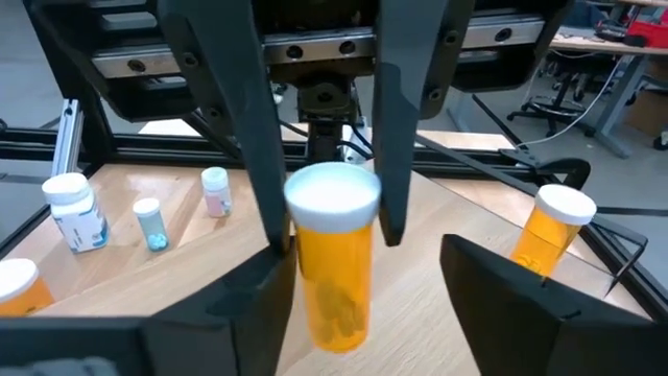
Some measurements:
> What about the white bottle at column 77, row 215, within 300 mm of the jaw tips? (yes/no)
no
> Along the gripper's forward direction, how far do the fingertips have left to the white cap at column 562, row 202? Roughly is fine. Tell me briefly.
Something like 60 mm.
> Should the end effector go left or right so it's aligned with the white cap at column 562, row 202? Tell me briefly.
Should be right.
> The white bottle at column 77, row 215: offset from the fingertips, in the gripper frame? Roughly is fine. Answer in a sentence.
Move 293 mm to the left, 99 mm down and 235 mm forward.
